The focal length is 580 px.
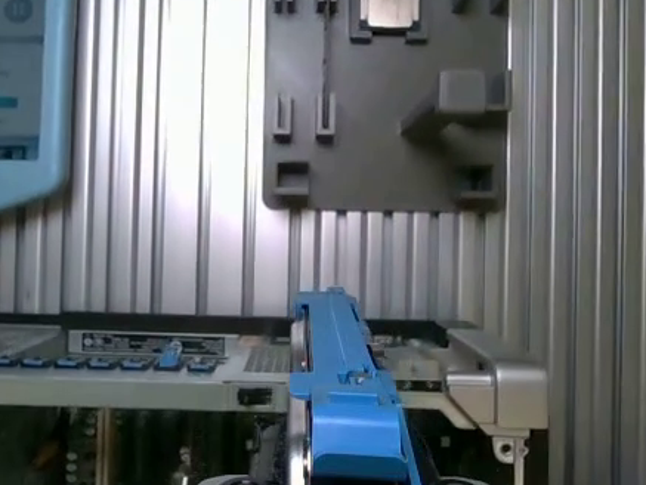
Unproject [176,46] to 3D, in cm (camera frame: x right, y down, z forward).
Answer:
(-12.7, -17.0, 49.2)

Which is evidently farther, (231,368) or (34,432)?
(34,432)

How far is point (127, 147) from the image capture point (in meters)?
0.49

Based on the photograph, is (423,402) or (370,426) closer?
(370,426)

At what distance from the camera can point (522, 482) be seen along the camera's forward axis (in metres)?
0.34

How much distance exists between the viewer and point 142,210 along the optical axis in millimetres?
491

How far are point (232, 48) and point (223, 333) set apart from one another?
0.24 m

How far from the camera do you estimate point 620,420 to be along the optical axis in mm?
519

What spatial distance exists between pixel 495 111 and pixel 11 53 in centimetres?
39.3

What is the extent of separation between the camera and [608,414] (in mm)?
516

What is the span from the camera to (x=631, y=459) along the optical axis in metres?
0.52

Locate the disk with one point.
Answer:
(342, 436)

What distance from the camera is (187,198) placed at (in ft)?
1.62

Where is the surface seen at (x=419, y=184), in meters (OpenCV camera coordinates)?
(0.081, -0.050, 0.499)

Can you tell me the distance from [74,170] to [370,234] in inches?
10.25

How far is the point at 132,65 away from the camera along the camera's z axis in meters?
0.49

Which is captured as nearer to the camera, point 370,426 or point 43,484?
point 370,426
